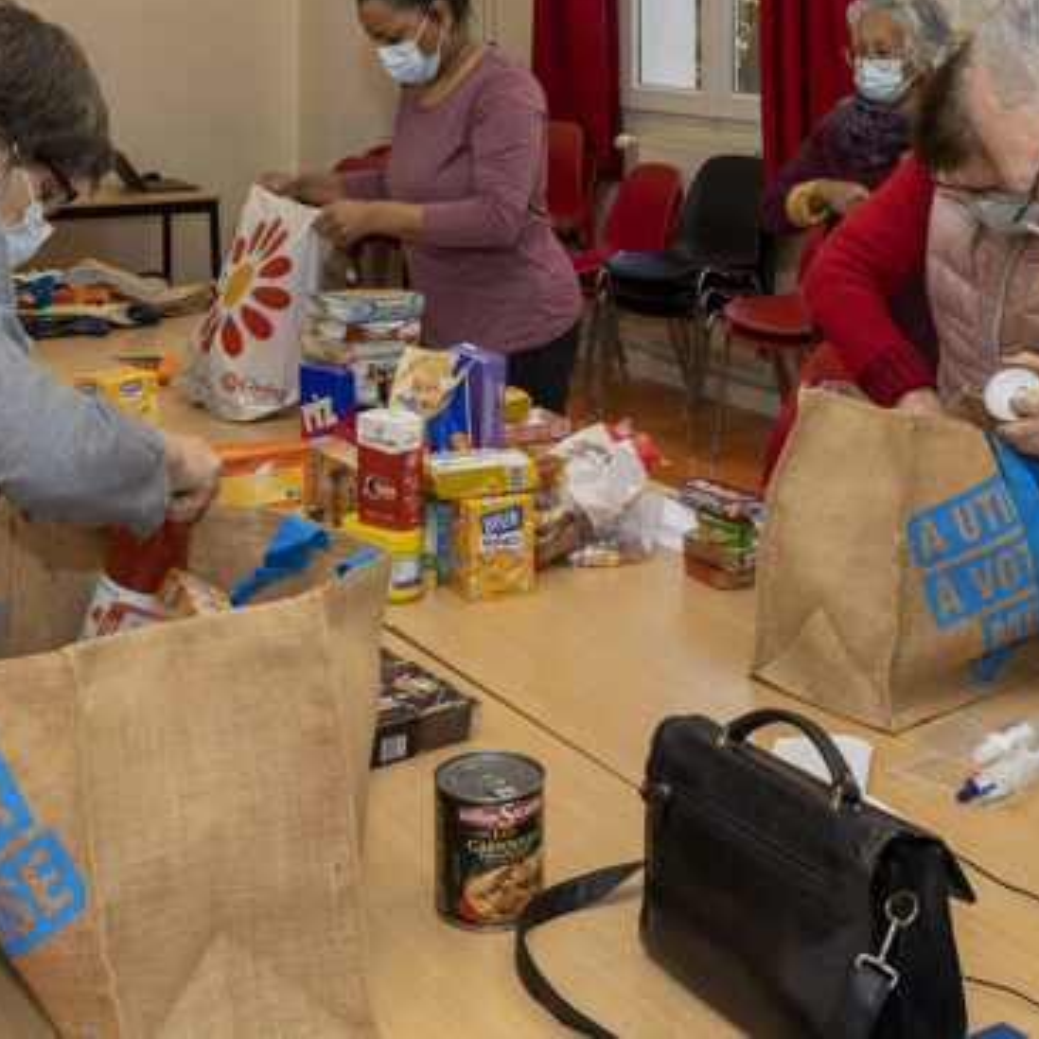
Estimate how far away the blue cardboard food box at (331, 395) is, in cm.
270.3
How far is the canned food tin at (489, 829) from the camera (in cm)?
140.4
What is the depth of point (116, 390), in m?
2.78
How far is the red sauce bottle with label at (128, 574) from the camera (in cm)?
160.4
